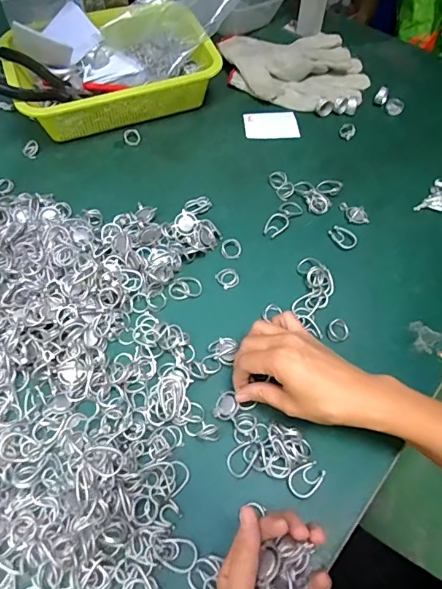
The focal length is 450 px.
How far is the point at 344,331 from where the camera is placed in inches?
18.09

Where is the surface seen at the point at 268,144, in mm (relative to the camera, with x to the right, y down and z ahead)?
(65, -207, 612)

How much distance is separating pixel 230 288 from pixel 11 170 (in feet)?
1.091

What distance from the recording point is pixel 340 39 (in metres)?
0.713

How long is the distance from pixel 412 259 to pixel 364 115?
253 mm

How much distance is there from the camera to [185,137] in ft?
1.994

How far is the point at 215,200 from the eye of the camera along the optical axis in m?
0.549

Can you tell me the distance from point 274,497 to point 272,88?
1.795 feet

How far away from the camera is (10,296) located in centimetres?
44.1

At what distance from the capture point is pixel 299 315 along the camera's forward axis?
468 millimetres

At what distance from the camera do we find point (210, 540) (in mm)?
368

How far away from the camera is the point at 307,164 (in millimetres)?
591

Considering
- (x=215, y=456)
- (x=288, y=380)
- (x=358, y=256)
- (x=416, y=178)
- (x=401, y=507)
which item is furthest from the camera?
(x=401, y=507)

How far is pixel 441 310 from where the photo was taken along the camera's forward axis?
0.488 m

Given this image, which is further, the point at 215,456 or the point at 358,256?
the point at 358,256

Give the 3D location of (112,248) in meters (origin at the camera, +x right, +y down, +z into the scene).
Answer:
(-0.119, -0.051, 0.489)

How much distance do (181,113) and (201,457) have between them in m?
0.461

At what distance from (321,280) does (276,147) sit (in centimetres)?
22.6

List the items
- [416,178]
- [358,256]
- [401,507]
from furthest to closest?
[401,507], [416,178], [358,256]

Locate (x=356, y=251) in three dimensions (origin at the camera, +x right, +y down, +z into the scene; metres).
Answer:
(0.156, -0.050, 0.514)

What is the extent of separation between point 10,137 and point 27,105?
8.8cm

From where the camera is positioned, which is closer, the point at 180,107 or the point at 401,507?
the point at 180,107
